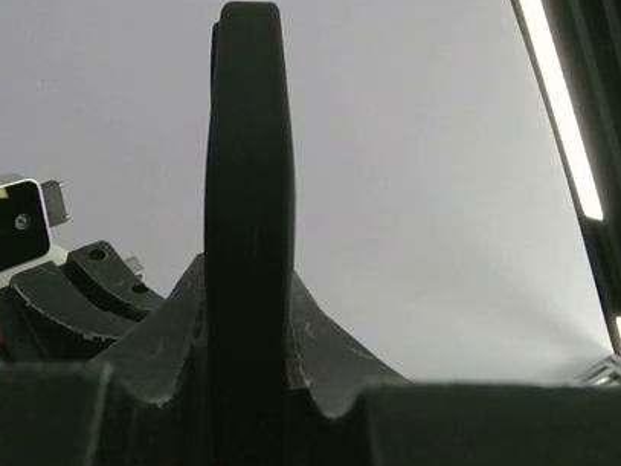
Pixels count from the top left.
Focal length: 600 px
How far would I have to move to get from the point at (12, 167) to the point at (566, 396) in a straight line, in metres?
~0.737 metres
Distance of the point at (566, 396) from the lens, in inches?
~1.4 inches
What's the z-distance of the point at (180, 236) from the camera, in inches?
~29.6 inches
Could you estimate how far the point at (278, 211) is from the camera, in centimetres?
~8.3 centimetres
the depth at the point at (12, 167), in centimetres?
~66.9 centimetres
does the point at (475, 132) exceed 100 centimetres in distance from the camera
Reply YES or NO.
NO
